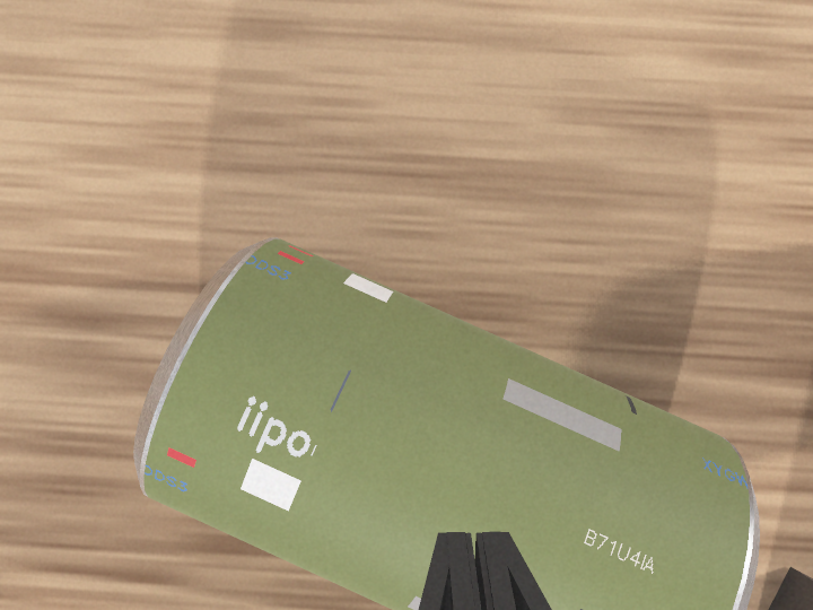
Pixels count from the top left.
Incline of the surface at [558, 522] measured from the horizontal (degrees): 10
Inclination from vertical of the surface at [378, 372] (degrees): 60
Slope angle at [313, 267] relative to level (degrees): 66
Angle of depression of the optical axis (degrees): 88
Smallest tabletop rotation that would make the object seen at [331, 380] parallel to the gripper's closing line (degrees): 25
